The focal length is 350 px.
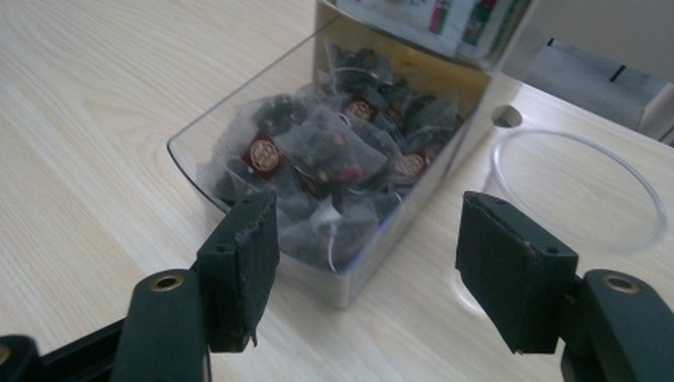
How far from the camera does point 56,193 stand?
0.751 feet

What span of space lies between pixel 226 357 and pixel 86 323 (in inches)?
2.98

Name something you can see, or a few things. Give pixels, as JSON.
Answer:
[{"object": "clear ring", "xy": [577, 187]}]

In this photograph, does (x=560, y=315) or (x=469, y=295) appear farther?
(x=469, y=295)

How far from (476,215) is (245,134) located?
0.12 m

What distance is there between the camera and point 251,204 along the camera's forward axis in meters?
0.09

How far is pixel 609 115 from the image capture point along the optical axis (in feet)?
5.31

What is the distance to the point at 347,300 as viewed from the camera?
0.18 meters

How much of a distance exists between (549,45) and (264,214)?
2458 mm

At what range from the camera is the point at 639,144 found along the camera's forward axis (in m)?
0.34

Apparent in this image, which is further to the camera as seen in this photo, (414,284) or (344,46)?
(344,46)

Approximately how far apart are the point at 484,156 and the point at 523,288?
250 mm

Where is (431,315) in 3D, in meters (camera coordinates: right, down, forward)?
(0.055, 0.072, 0.199)

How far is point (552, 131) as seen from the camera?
0.34 m

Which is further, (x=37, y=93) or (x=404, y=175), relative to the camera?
(x=37, y=93)

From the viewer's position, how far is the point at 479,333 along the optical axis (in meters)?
0.20

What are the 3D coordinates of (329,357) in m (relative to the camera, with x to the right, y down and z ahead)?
(-0.003, 0.086, 0.179)

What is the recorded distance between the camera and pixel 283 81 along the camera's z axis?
0.23m
